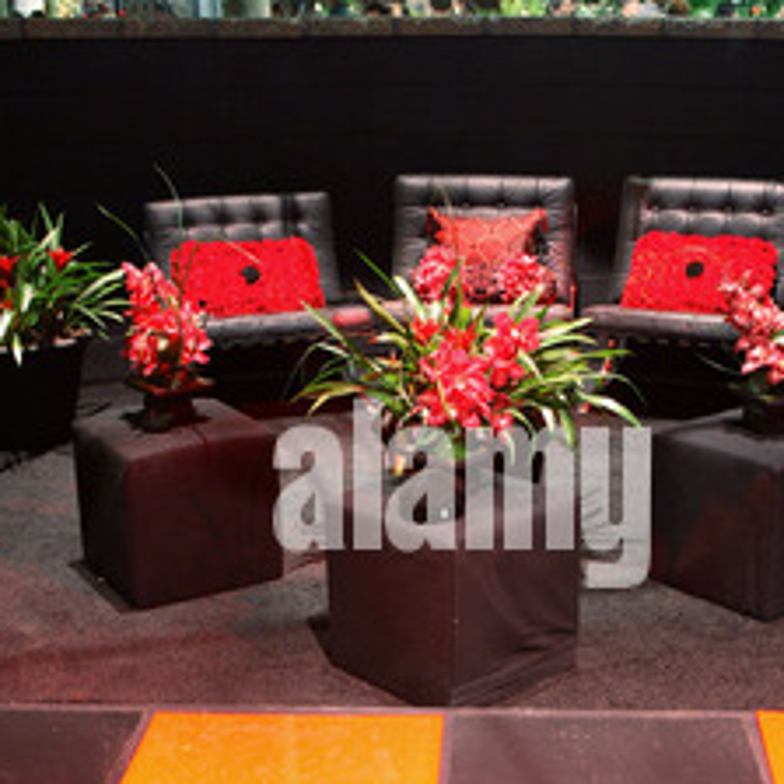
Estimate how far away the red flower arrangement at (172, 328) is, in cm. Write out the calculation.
Edges: (154, 264), (157, 392)
True span ≈ 35.6 cm
Apparent span = √((157 - 154)² + (392 - 264)²) = 128 px
Focal length ≈ 1250 px
Depth = focal length · true span / apparent span = 1250 · 35.6 / 128 = 347.7 cm
